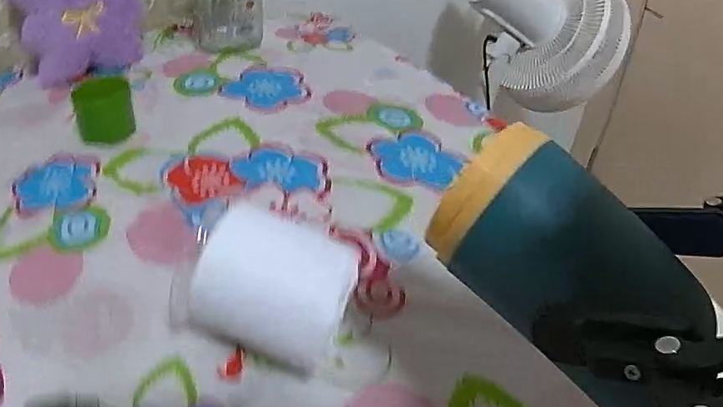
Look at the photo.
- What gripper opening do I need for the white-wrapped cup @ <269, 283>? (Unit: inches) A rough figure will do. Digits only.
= 3
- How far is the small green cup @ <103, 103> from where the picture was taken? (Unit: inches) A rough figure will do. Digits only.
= 15
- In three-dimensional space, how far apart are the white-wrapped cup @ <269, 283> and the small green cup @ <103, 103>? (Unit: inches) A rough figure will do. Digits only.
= 10
